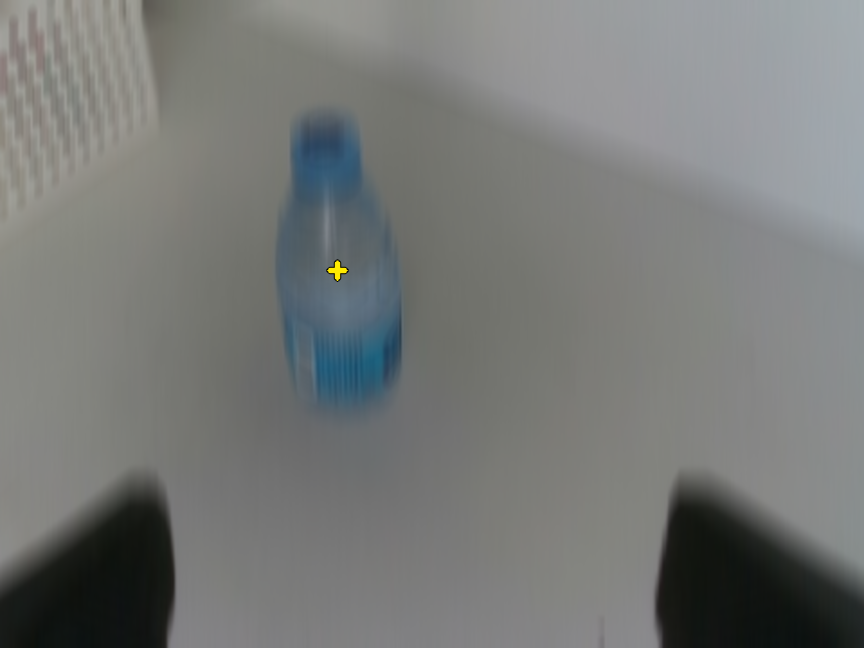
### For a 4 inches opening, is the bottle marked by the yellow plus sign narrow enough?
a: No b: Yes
b

